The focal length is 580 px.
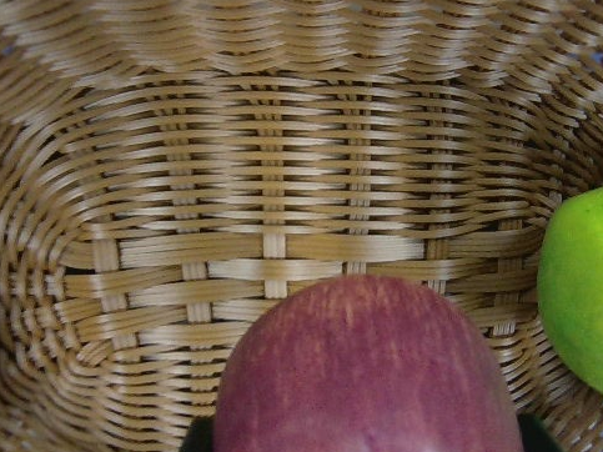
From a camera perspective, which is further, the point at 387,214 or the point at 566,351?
the point at 387,214

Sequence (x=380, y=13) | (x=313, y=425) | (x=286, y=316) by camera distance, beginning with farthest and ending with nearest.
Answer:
(x=380, y=13)
(x=286, y=316)
(x=313, y=425)

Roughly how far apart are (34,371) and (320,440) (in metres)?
0.145

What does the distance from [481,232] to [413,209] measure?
0.102 feet

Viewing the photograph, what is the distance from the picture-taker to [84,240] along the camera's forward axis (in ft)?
0.695

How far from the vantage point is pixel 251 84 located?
0.699 feet

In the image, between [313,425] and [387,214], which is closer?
[313,425]

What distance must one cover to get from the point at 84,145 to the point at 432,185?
0.426 ft

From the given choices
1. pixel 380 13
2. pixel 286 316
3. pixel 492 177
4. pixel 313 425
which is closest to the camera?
pixel 313 425

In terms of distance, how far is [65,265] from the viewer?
0.214m

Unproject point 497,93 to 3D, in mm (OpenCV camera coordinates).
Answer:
(78, -53, 229)

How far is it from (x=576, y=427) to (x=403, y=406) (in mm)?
172

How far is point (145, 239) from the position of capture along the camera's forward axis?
0.705 feet

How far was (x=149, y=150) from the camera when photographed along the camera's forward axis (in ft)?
0.680

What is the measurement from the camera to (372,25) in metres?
0.195

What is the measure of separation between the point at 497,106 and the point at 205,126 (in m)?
0.115

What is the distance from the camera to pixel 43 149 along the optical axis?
205 mm

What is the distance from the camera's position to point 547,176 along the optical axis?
239 millimetres

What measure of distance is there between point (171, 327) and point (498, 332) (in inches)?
5.31

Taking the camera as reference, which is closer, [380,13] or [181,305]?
[380,13]

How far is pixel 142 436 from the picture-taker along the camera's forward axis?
22.6cm

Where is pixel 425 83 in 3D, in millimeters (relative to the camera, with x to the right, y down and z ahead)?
(48, -56, 225)

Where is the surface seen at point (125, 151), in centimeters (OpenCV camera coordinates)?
(-6.2, -2.6, 20.8)
